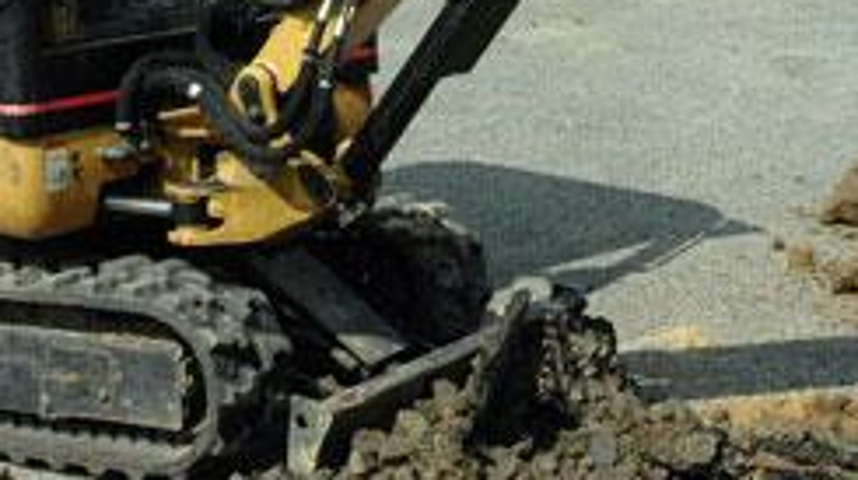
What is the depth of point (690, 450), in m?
5.066
